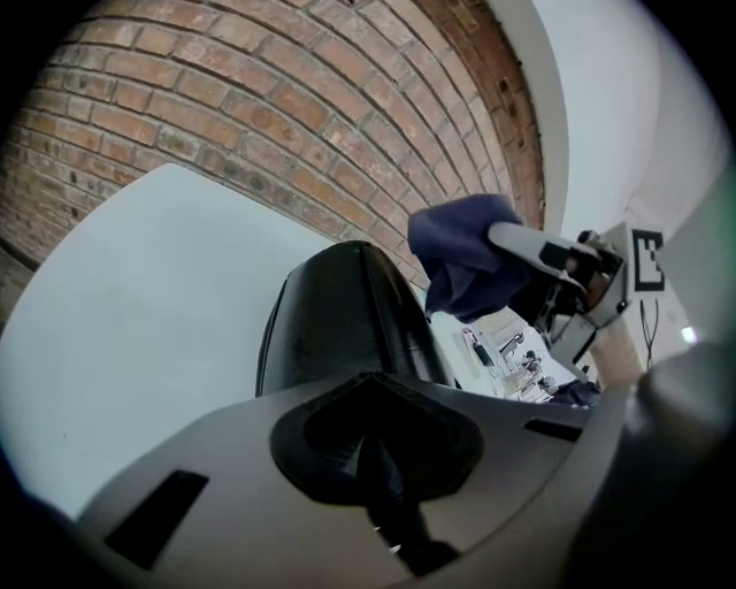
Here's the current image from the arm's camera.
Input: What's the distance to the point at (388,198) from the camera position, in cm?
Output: 41.1
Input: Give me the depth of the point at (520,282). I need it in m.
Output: 0.139
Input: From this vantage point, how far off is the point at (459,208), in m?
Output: 0.151
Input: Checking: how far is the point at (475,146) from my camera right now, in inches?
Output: 13.2
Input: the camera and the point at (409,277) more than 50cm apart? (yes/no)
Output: Yes
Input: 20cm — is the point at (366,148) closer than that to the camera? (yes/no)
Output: No
